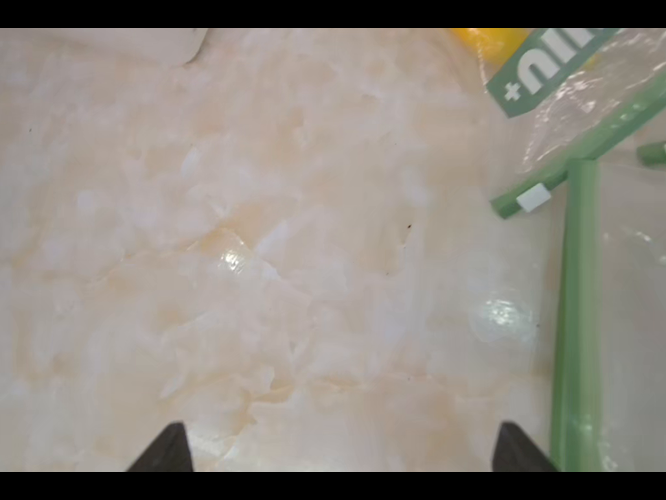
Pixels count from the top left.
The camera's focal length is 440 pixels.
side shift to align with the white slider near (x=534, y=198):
96 millimeters to the right
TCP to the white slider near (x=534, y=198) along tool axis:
147 millimeters
